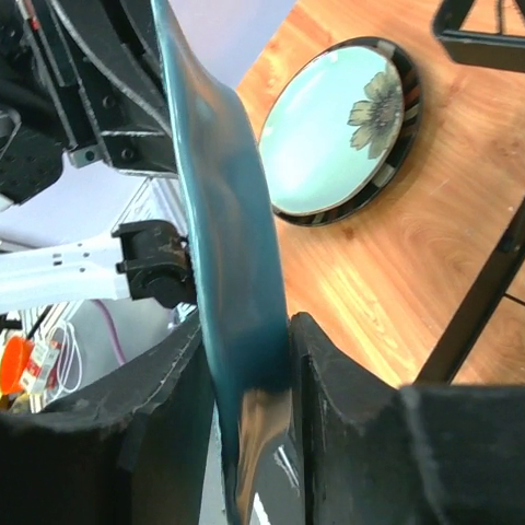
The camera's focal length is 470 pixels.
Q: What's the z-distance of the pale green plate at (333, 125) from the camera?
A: 53.5 cm
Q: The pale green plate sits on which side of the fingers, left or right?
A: right
